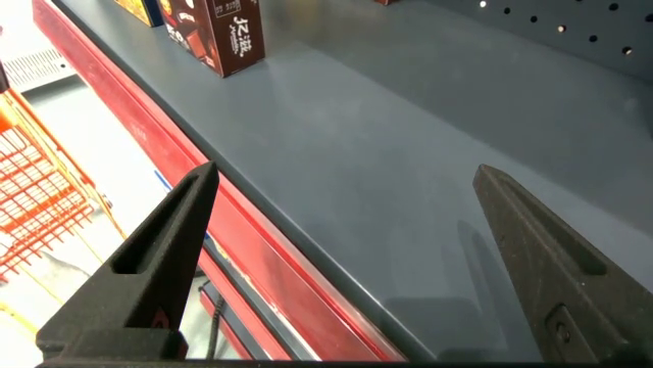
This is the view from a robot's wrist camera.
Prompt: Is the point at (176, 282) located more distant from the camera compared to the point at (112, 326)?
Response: Yes.

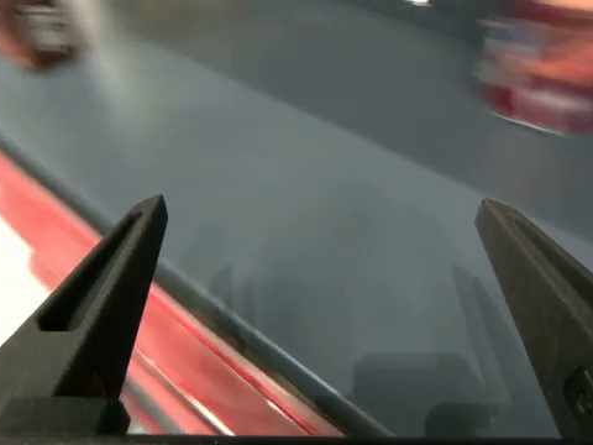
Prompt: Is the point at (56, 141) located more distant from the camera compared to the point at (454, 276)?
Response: Yes.

